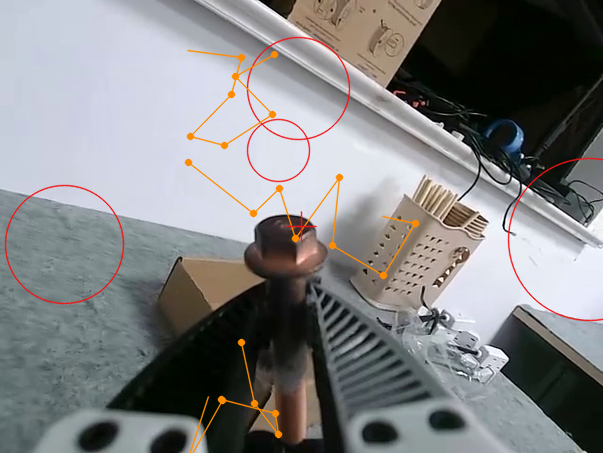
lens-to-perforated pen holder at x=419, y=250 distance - 606mm
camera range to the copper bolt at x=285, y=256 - 99mm
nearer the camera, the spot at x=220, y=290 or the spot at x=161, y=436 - the spot at x=161, y=436
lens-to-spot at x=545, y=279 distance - 1097mm
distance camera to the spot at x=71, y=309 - 316mm
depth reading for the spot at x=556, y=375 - 1041mm
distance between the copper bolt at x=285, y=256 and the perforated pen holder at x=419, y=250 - 536mm
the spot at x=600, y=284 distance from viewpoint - 1320mm
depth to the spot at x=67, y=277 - 344mm
